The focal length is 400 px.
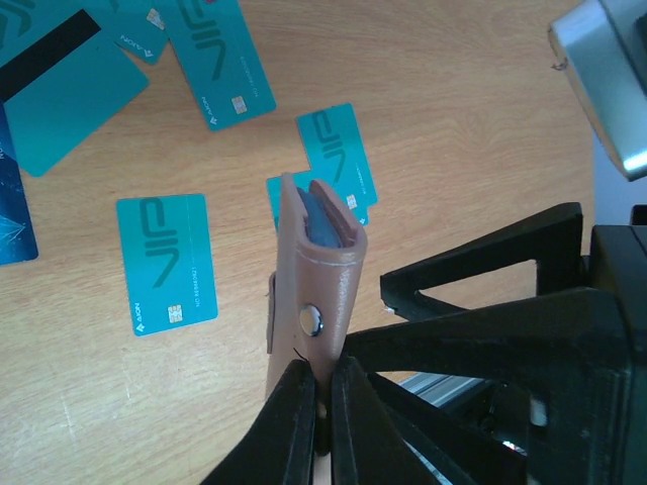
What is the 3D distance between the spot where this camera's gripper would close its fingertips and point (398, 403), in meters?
0.03

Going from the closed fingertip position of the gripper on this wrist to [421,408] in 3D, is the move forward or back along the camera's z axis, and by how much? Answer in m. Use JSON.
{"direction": "forward", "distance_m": 0.019}

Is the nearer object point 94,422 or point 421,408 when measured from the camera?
point 421,408

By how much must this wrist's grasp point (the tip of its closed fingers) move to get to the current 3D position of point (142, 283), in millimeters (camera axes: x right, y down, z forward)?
(-111, -7, 149)

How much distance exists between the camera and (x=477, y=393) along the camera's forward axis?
41.4 cm

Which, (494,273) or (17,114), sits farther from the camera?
(494,273)

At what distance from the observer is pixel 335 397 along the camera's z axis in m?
0.07

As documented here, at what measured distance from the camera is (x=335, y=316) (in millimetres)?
81

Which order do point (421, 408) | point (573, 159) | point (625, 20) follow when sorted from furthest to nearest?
point (573, 159)
point (421, 408)
point (625, 20)

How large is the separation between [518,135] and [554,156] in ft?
0.26

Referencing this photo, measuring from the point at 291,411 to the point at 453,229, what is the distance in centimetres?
35.6

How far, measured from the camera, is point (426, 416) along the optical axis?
0.368 ft

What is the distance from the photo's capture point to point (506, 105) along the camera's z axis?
424mm

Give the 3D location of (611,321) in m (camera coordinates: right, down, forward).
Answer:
(0.053, 0.015, 0.072)

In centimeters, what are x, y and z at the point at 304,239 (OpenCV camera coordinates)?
(-0.3, 0.0, 8.2)

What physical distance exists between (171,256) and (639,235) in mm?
234

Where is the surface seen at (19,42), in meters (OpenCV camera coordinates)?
(-0.156, -0.102, 0.204)

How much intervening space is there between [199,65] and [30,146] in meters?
0.11

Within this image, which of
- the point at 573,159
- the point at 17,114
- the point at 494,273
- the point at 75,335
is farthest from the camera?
the point at 573,159

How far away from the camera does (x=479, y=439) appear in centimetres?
10.6

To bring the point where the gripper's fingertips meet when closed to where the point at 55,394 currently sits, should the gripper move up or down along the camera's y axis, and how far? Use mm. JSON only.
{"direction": "down", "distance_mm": 55}

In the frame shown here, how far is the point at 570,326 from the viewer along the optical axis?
0.07m

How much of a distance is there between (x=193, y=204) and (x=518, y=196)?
36.3cm

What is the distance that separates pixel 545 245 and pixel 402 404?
75mm

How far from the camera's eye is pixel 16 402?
0.21 metres

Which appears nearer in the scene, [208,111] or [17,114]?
[17,114]

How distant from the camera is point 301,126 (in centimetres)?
29.5
